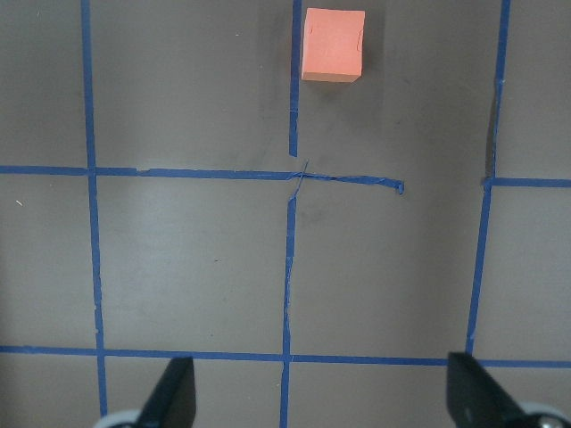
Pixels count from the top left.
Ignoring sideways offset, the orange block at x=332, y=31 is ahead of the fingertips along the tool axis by 28.0cm.
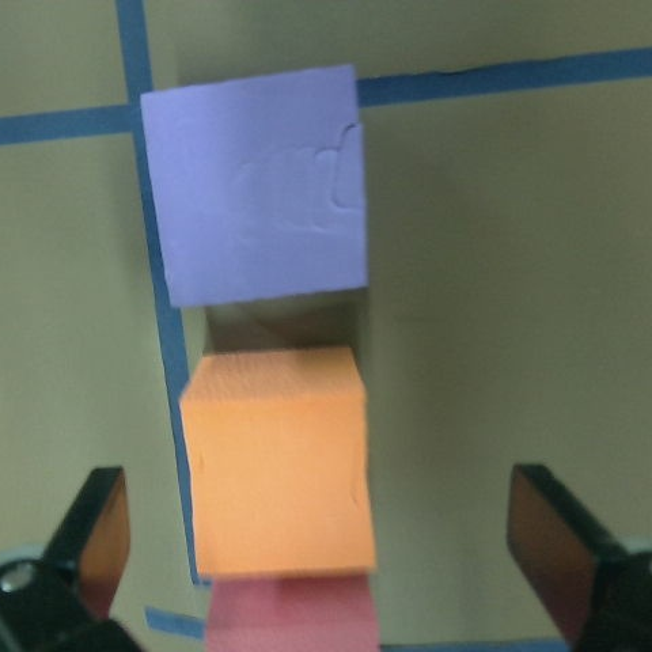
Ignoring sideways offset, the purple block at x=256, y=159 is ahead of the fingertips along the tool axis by 3.5cm.
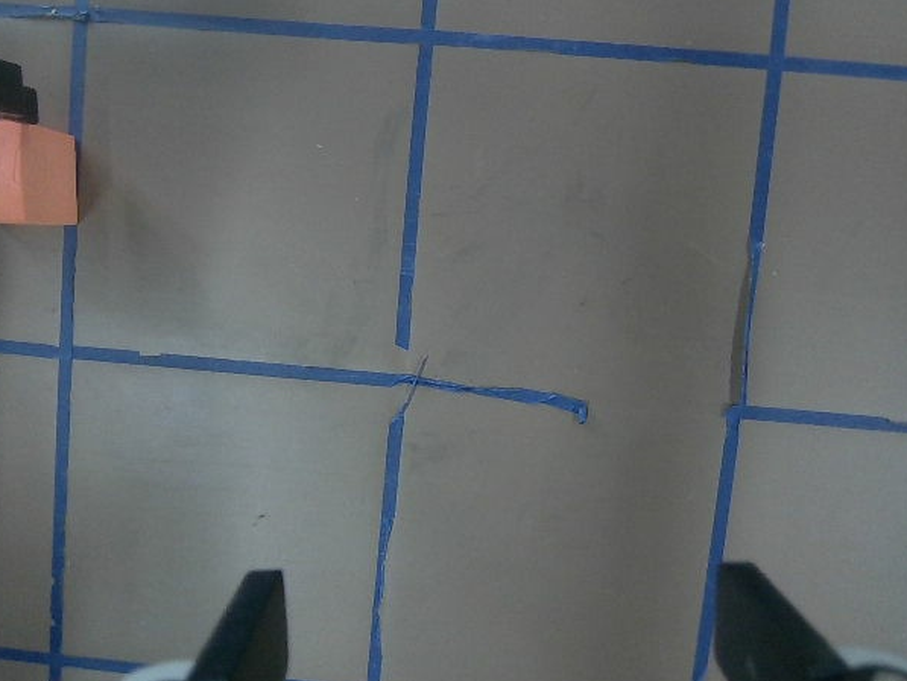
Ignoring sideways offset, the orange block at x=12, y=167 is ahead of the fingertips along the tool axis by 29.0cm.
